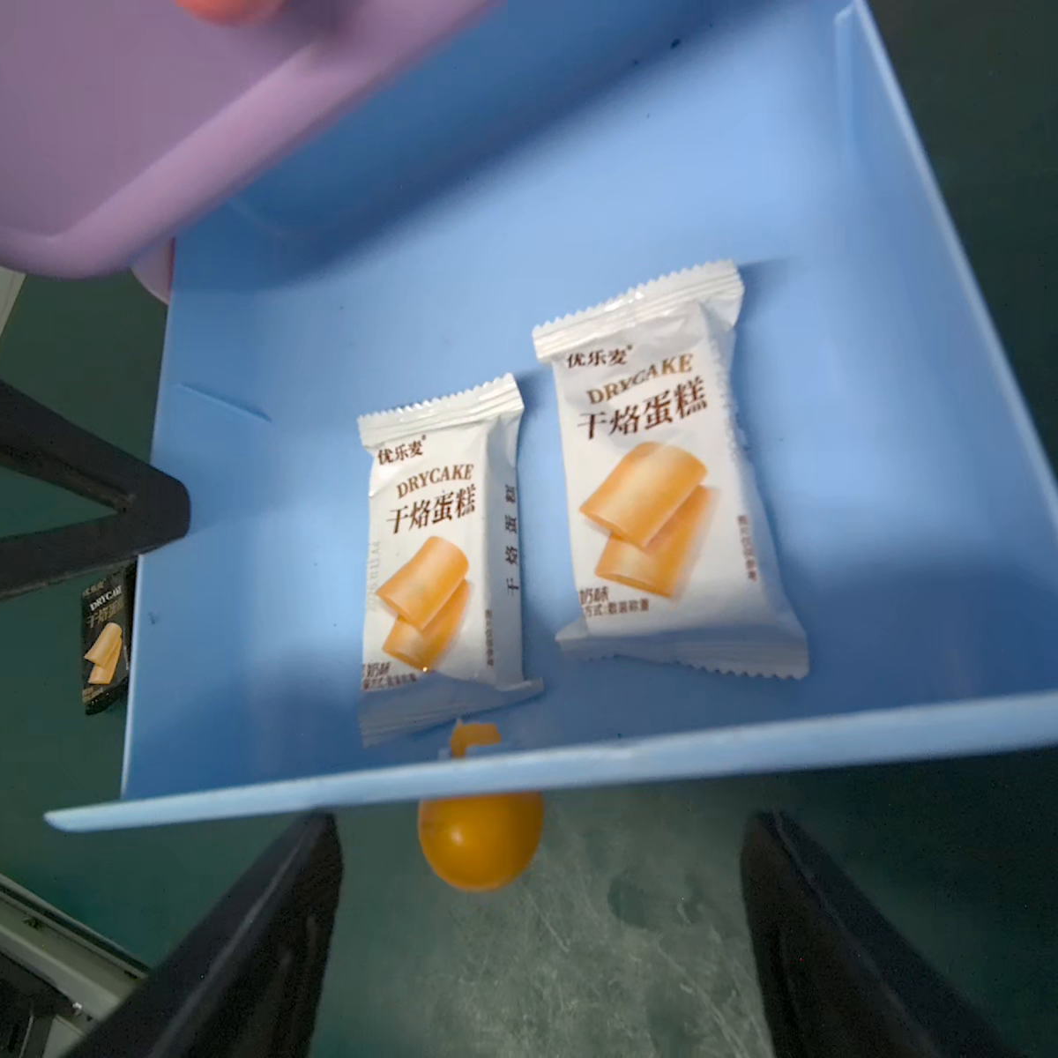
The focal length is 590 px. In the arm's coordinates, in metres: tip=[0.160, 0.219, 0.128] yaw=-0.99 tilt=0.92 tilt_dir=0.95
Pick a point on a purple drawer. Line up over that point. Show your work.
Purple drawer: at (27, 137)
Where the gripper would land: (685, 821)
Gap right in the picture ≈ -0.086 m
Gap up in the picture ≈ 0.124 m
Picture right, in the arm's axes = (cos(yaw), sin(yaw)) = (cos(-0.99), sin(-0.99)) = (0.549, -0.836)
Picture up, in the arm's axes = (-sin(yaw), cos(yaw)) = (0.836, 0.549)
Move = gap right × picture right + gap up × picture up = -0.086 × (0.549, -0.836) + 0.124 × (0.836, 0.549) = (0.056, 0.140) m
New position = tip + move = (0.160, 0.219) + (0.056, 0.140) = (0.216, 0.359) m
Distance to move = √(0.056² + 0.140²) = 0.151 m
Lined up already (within 0.02 m)? 0.151 ≥ 0.02, so no
